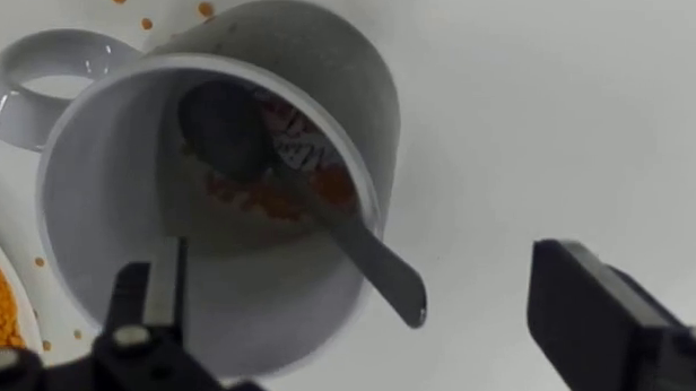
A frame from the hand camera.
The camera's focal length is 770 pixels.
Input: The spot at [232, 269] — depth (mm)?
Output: It's 256 millimetres away.
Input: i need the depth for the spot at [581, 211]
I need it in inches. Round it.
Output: Depth: 11 inches.
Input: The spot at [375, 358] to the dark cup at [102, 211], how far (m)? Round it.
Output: ~0.14 metres
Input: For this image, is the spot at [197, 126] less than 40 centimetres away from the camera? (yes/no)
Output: Yes.
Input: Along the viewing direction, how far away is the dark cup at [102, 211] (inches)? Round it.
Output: It's about 8 inches away.
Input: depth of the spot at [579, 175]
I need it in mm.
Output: Somewhere near 273 millimetres.
